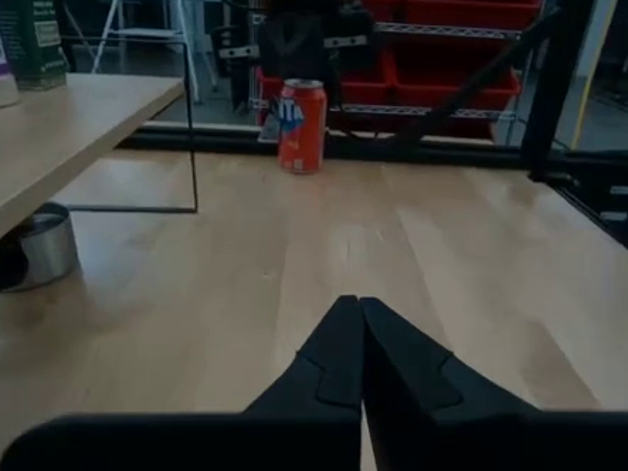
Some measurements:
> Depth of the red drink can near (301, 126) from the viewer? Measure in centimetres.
I'd estimate 63.3cm.
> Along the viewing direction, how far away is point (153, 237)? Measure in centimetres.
About 48.0cm.
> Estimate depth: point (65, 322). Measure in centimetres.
Around 35.2cm.
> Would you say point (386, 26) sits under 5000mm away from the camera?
yes
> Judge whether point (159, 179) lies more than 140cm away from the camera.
no
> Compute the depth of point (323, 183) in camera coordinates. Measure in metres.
0.650m from the camera.
